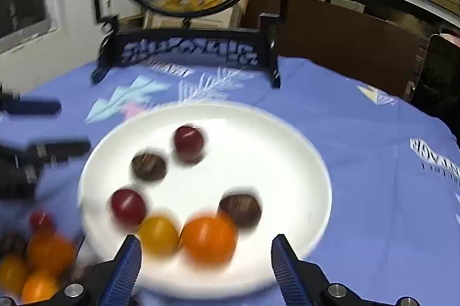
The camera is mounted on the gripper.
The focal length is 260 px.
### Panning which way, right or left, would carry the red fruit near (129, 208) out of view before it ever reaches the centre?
right

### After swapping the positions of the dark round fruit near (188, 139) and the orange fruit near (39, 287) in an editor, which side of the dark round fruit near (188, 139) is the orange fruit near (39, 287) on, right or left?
right

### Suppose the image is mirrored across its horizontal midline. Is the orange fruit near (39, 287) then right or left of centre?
left

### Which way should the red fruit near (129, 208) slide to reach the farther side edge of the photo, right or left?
right

